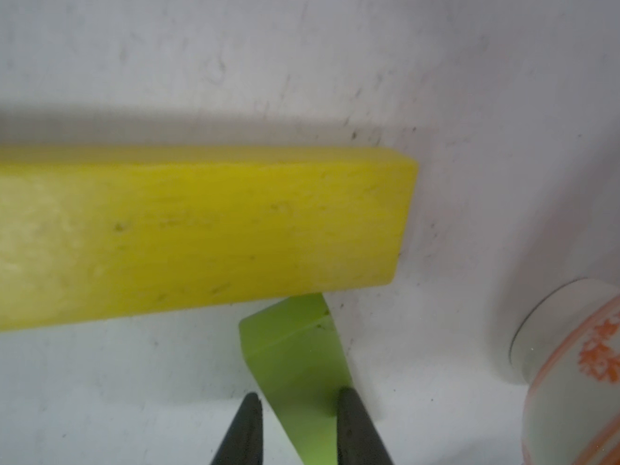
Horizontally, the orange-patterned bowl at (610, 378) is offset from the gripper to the right.
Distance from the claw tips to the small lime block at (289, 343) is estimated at 3 centimeters.
